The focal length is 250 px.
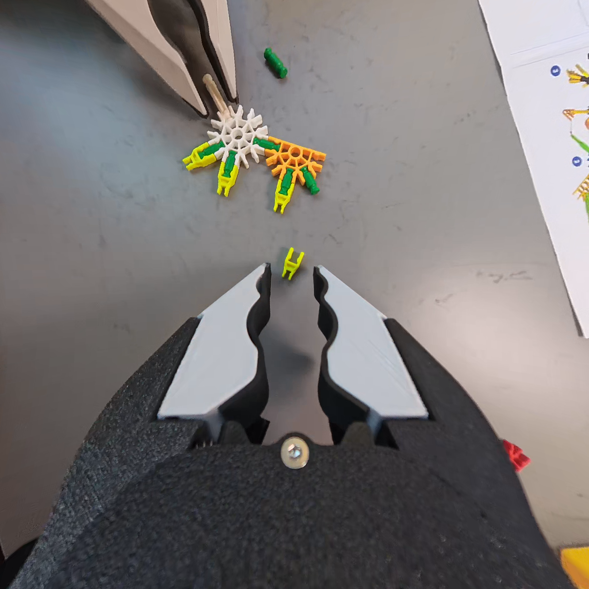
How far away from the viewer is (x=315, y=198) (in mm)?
162

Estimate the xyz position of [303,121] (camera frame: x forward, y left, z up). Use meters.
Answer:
(0.162, -0.006, 0.114)

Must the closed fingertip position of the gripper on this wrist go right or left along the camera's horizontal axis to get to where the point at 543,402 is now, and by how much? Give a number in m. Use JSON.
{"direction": "right", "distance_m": 0.163}

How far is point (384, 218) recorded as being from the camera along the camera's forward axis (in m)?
0.163

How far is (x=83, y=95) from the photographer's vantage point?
159 millimetres

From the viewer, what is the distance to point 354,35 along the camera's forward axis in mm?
164

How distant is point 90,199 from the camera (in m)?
0.159

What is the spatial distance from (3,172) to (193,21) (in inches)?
6.14

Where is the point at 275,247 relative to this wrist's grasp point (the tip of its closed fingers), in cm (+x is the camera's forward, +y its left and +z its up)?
(0.8, 1.3, 1.6)

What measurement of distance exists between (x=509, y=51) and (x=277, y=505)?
10.87 inches

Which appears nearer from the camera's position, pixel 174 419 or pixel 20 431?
pixel 174 419

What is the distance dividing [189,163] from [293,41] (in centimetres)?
10.6

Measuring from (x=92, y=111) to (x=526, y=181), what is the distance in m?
0.288

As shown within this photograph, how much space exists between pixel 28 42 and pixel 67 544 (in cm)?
26.9

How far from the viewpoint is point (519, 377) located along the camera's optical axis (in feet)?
0.532

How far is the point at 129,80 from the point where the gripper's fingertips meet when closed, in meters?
0.164

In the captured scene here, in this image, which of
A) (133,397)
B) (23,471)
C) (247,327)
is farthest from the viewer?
(23,471)

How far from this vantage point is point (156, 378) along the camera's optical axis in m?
0.072

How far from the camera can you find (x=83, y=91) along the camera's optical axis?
15.9 centimetres

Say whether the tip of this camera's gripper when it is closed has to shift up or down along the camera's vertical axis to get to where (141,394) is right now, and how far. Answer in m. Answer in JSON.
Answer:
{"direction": "down", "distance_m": 0.042}

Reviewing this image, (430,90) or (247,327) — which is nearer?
(247,327)

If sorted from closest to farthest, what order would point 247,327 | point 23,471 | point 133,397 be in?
point 133,397, point 247,327, point 23,471

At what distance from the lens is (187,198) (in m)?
0.160

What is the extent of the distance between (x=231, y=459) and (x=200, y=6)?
0.629ft

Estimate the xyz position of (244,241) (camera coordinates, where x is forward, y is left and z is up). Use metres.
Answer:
(0.161, 0.033, 0.034)

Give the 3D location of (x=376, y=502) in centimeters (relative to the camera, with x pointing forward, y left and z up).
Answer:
(4.5, -1.5, -3.8)

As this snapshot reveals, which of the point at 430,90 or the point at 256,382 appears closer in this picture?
the point at 256,382
